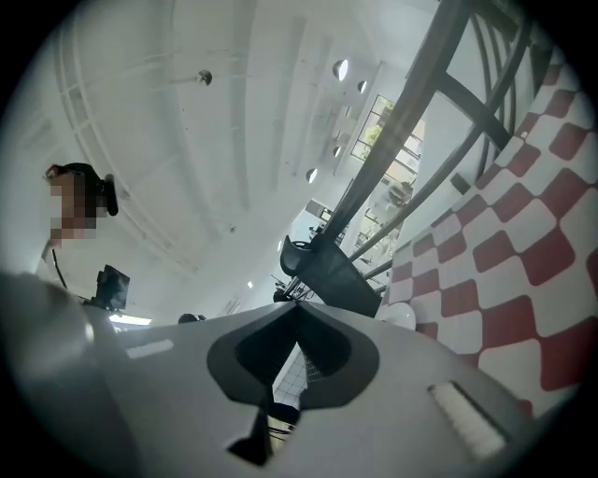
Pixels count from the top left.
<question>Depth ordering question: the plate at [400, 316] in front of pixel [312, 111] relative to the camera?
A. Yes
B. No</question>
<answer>A</answer>
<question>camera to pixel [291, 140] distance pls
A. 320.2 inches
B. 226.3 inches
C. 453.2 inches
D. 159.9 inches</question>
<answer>D</answer>
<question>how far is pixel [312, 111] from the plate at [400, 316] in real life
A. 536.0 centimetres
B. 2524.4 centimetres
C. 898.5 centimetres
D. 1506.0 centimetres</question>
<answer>A</answer>
